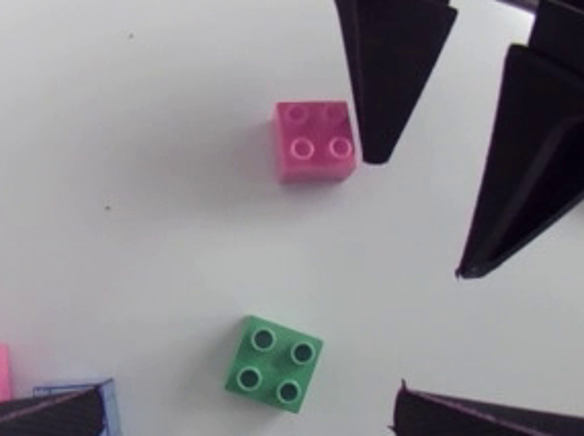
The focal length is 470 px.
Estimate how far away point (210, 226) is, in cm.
19.9
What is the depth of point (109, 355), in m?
0.193
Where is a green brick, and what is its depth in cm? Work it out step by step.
Pixel: (275, 363)
Edge pixels: (235, 352), (313, 378)
Apparent span = √((313 - 235)² + (378 - 352)²) = 82 px
Physical span ≈ 3.2 cm
Depth = focal length × physical span / apparent span = 470 × 3.2 / 82 = 18.3 cm
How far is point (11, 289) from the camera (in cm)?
19.3
